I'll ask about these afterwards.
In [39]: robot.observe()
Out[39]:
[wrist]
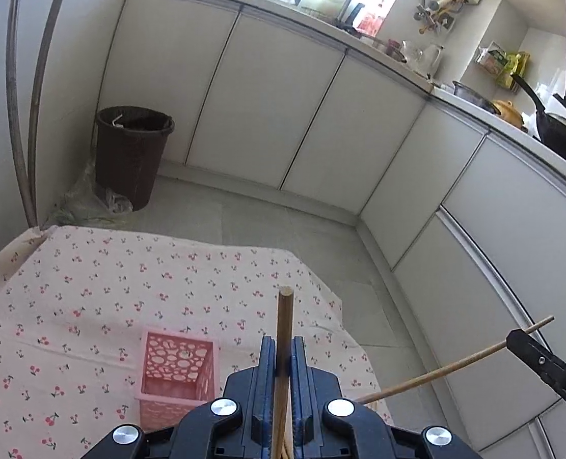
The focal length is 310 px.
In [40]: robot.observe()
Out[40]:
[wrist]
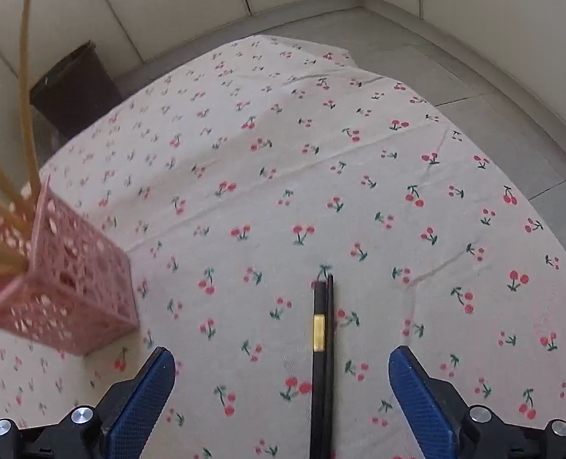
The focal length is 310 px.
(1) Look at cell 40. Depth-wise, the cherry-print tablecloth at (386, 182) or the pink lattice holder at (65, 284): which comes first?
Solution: The pink lattice holder.
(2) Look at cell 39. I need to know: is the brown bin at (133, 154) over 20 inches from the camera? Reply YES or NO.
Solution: YES.
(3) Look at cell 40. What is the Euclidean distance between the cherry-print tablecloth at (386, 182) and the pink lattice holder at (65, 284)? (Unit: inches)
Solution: Roughly 8.5 inches.
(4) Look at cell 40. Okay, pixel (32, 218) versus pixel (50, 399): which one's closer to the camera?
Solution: Pixel (32, 218).
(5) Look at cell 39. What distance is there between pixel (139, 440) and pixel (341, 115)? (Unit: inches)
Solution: Roughly 48.9 inches.
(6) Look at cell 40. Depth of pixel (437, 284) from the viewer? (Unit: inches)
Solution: Roughly 6.6 inches.
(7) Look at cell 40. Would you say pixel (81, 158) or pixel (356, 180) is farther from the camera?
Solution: Pixel (81, 158).
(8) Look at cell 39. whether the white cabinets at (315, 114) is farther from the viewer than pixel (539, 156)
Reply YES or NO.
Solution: YES.
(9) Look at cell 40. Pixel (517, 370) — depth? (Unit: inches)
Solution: Roughly 5.1 inches.
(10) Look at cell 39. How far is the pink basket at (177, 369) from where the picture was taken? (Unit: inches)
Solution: Roughly 12.4 inches.
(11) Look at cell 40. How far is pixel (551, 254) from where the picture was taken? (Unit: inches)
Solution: Roughly 6.1 inches.
